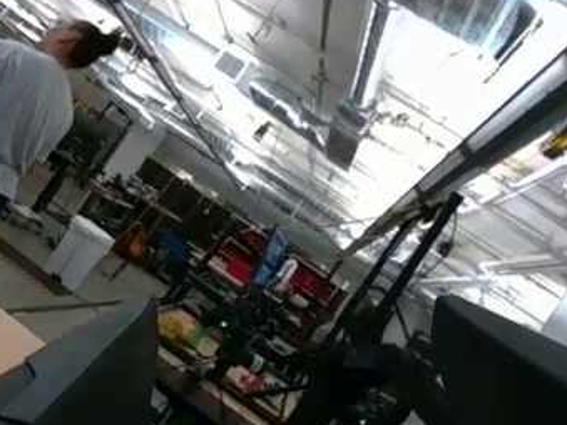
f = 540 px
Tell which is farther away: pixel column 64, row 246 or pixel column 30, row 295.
pixel column 64, row 246
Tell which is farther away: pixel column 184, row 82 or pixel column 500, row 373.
pixel column 184, row 82
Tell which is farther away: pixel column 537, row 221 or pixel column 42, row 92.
pixel column 537, row 221
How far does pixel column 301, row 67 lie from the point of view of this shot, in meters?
5.07
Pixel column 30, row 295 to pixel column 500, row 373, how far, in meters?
4.45
